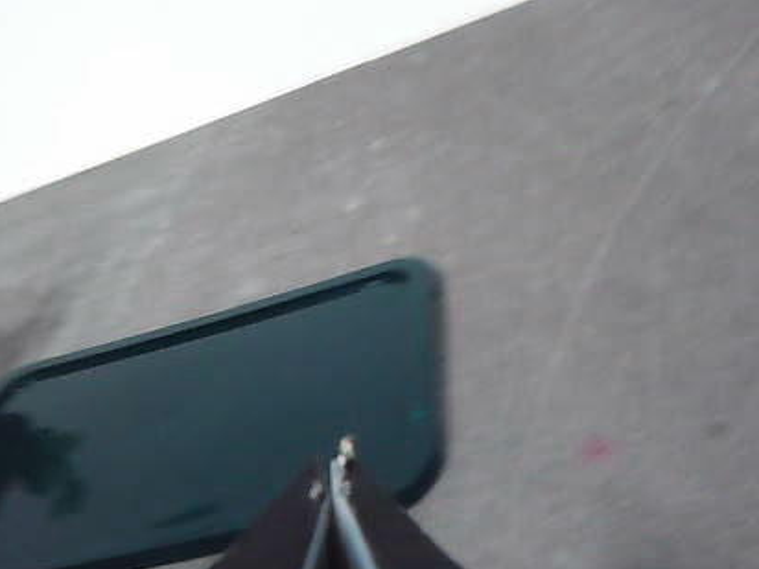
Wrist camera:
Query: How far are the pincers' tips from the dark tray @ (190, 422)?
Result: 266 mm
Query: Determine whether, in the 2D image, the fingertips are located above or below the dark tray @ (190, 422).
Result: below
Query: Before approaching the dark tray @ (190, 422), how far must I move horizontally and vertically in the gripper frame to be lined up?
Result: 65 mm left and 110 mm down
